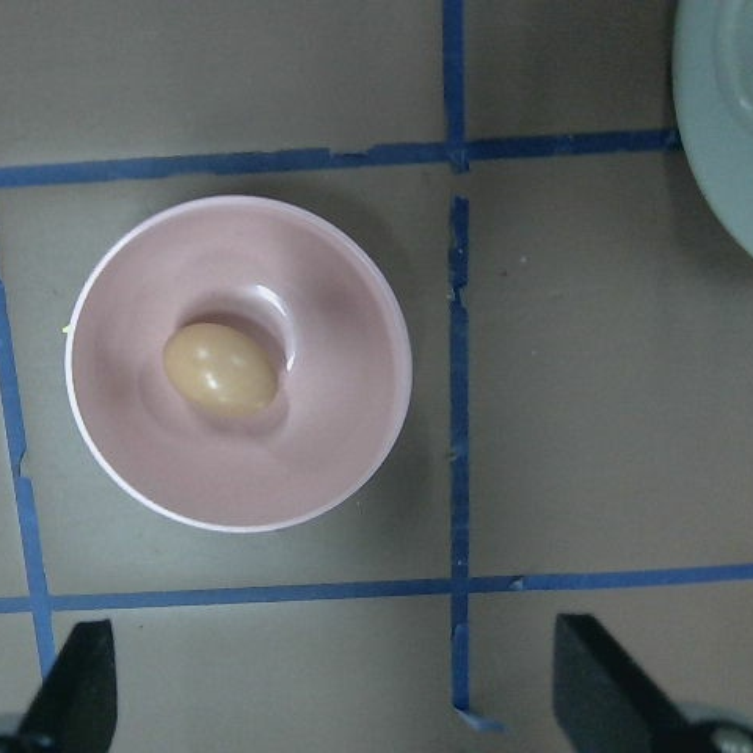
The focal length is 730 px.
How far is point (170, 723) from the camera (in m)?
0.43
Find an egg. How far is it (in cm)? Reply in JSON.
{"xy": [217, 367], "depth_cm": 34.4}
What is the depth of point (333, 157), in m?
0.36
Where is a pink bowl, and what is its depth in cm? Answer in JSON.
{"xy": [253, 265], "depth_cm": 35.8}
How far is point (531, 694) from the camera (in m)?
0.43
